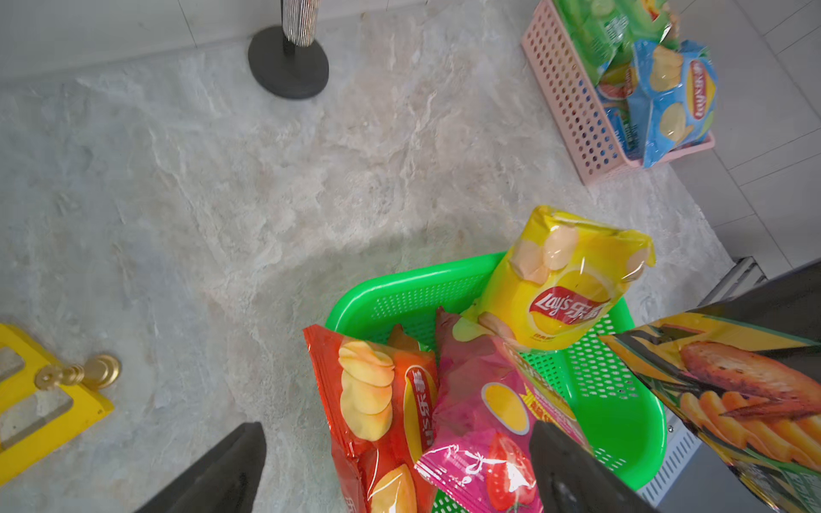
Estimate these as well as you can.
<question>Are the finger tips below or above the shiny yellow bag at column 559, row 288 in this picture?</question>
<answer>below</answer>
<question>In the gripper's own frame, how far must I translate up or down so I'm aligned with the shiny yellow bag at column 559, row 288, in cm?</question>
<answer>5.7 down</answer>
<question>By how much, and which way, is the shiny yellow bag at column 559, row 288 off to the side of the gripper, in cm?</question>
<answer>16.0 right</answer>
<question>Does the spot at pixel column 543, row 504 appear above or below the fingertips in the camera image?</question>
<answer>below</answer>
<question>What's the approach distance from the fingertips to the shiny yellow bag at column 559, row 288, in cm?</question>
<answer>18.3</answer>
